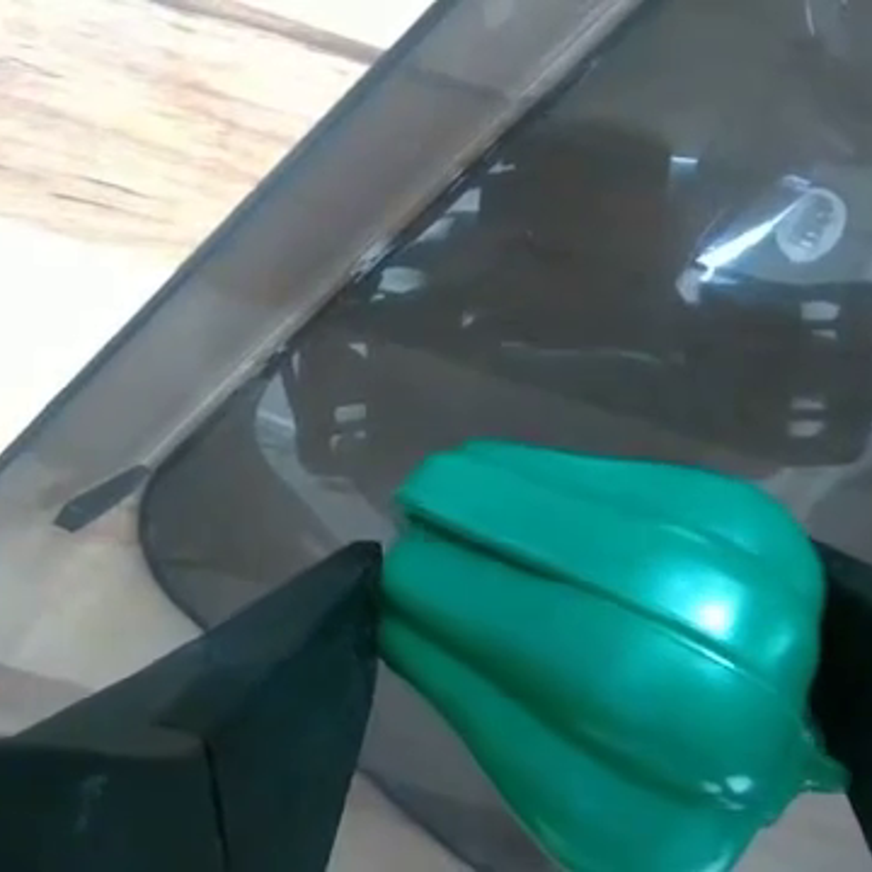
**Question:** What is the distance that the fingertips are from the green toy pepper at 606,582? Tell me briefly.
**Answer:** The separation between the fingertips and the green toy pepper at 606,582 measures 0.026 m.

